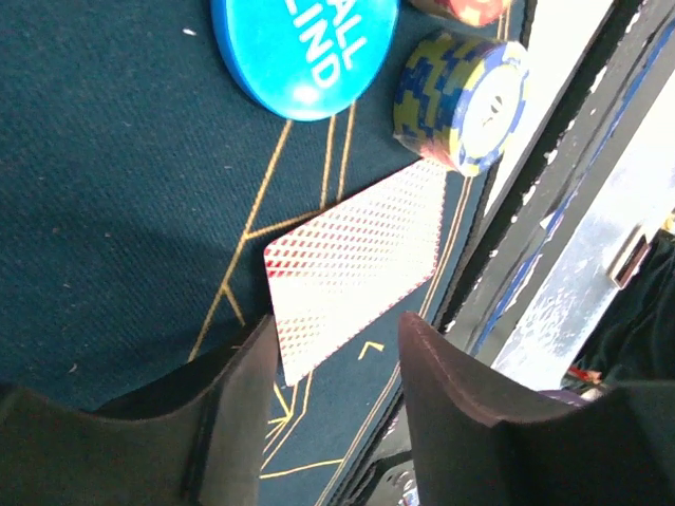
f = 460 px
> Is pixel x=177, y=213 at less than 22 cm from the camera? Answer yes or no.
yes
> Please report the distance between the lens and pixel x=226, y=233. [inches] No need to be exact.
Its depth is about 5 in.
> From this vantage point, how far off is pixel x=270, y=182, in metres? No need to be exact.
Somewhere near 0.12 m.
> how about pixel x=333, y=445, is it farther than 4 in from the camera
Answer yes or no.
yes
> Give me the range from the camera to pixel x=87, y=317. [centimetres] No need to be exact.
Around 10 cm.
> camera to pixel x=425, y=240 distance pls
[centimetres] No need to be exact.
Maybe 19 cm.
